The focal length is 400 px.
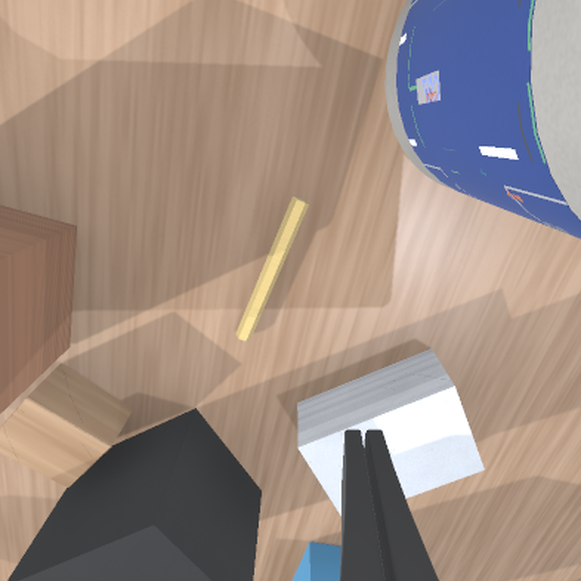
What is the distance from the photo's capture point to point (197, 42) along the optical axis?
120mm

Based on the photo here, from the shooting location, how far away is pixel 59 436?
0.143 m

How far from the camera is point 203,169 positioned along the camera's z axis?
13.2cm

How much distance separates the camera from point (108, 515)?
0.129 m

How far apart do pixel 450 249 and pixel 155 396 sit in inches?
4.94

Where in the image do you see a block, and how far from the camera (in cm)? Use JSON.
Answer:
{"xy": [405, 420], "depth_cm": 13.4}

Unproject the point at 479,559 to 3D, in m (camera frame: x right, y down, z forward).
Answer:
(0.104, 0.147, 0.199)

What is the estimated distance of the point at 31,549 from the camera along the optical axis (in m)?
0.134

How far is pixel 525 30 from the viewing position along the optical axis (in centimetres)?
4.6

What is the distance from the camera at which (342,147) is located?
0.128 meters

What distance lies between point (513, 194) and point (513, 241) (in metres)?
0.081

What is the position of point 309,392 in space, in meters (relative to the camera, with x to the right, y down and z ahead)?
(0.008, 0.042, 0.161)

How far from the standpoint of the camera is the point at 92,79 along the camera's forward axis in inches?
4.90

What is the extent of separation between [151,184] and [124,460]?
10.2cm

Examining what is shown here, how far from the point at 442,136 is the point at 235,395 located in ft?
0.394
